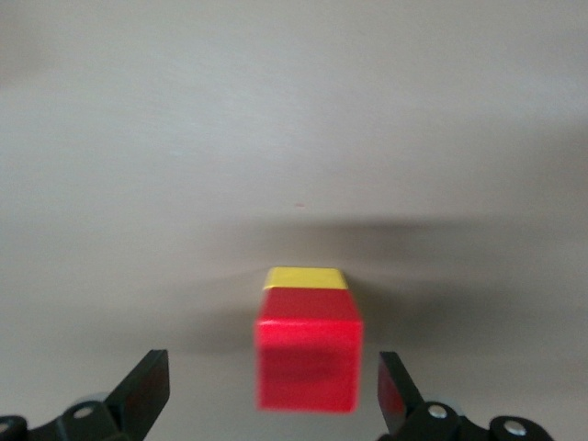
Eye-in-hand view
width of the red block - 1.9 inches.
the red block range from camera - 6.6 inches.
